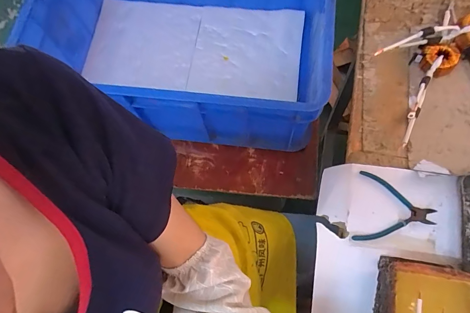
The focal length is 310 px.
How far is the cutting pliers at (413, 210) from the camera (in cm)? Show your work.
Edges: (359, 171), (435, 224)
Real size parallel to the image plane ≈ 16.4 cm
Apparent size = √((435 − 359)² + (224 − 171)²) = 93 px
Distance = focal length × real size / apparent size = 310 × 16.4 / 93 = 54.7 cm
